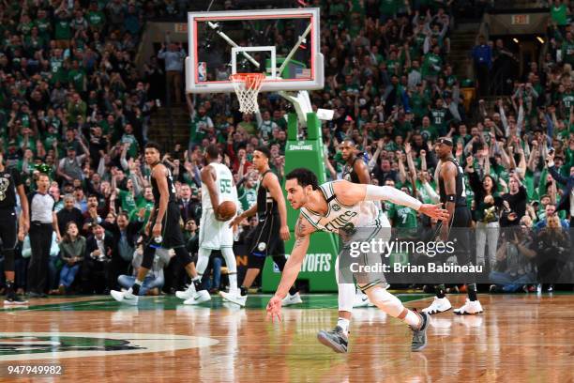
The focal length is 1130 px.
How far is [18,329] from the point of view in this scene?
1245cm

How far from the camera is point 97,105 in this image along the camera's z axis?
2694cm

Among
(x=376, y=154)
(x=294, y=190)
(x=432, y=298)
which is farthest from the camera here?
(x=376, y=154)

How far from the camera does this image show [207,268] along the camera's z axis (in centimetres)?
1941

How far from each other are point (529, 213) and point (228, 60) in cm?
561

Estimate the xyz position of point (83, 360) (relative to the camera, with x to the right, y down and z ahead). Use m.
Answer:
(-1.68, 1.40, 9.32)

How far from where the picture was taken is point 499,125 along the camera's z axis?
76.6 ft

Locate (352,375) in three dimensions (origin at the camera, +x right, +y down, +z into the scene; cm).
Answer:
(48, 135, 830)

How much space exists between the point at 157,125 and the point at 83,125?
122 inches

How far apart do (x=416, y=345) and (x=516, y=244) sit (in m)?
8.96

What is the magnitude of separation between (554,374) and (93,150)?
1791cm

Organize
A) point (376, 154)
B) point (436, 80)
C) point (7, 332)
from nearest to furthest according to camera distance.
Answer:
point (7, 332) < point (376, 154) < point (436, 80)

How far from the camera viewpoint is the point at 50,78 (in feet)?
92.0

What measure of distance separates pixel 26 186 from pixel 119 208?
2750 millimetres

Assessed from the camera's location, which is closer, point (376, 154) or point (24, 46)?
point (376, 154)

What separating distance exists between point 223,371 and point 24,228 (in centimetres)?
843

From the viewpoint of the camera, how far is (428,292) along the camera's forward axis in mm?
18188

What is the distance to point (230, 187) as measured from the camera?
16188 mm

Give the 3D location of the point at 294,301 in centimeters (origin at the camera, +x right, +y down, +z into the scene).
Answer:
(11, 156, 1597)

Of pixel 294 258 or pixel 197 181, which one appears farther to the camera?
pixel 197 181

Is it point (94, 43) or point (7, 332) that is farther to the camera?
point (94, 43)

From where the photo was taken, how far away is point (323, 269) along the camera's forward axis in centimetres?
1834

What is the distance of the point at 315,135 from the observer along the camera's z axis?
18.2 m
